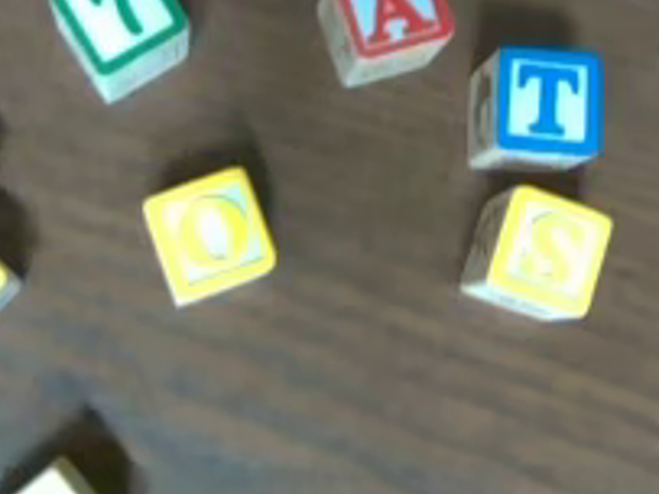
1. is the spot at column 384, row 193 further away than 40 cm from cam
no
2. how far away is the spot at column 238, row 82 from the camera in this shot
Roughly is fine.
32 cm
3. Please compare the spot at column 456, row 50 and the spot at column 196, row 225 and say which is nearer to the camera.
the spot at column 196, row 225
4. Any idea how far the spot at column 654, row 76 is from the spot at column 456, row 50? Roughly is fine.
6 cm
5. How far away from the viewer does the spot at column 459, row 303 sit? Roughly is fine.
33 cm
